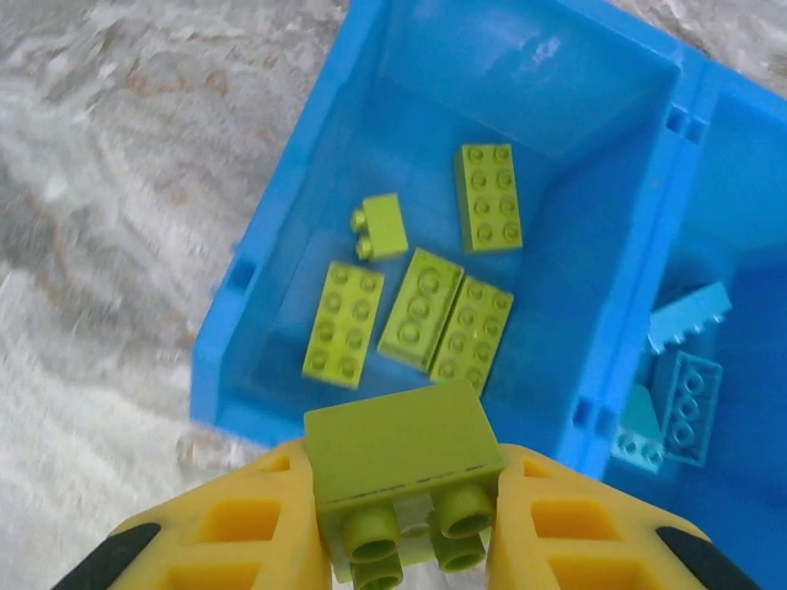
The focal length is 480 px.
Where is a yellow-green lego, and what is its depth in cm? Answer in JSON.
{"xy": [353, 289], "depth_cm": 26.7}
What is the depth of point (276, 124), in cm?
29.1
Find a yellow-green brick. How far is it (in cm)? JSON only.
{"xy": [482, 307], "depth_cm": 28.0}
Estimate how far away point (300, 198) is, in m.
0.19
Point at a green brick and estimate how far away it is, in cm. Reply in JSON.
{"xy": [408, 464], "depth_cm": 7.6}
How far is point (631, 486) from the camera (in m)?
0.30
